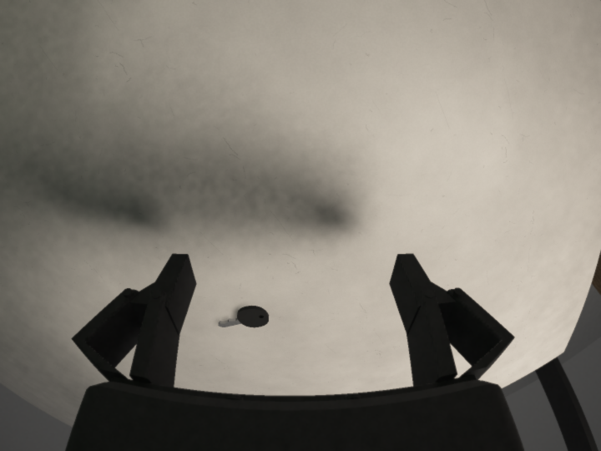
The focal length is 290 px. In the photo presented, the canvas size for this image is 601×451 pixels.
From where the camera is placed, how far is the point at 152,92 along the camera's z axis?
0.122 metres

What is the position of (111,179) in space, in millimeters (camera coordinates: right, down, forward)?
(-113, -28, 147)

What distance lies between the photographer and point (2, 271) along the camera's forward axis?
0.633 ft

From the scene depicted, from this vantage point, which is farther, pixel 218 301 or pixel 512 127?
pixel 218 301

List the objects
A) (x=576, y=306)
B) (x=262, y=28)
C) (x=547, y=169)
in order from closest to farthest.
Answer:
(x=262, y=28)
(x=547, y=169)
(x=576, y=306)

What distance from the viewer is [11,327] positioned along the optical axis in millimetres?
262

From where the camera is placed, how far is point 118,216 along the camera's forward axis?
16.3 cm

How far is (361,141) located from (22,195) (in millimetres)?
239

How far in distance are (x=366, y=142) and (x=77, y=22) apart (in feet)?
0.554

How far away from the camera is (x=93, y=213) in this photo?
16.0 cm

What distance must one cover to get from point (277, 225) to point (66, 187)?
14.4 cm

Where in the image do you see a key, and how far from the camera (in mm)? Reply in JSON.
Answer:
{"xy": [248, 317], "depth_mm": 217}

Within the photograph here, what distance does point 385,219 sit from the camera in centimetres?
17.1

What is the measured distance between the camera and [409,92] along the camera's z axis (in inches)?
5.01

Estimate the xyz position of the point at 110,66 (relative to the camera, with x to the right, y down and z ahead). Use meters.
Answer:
(-0.096, -0.081, 0.110)

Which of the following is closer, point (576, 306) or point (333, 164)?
point (333, 164)

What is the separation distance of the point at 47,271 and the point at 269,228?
0.216 metres

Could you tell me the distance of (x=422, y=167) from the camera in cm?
15.2
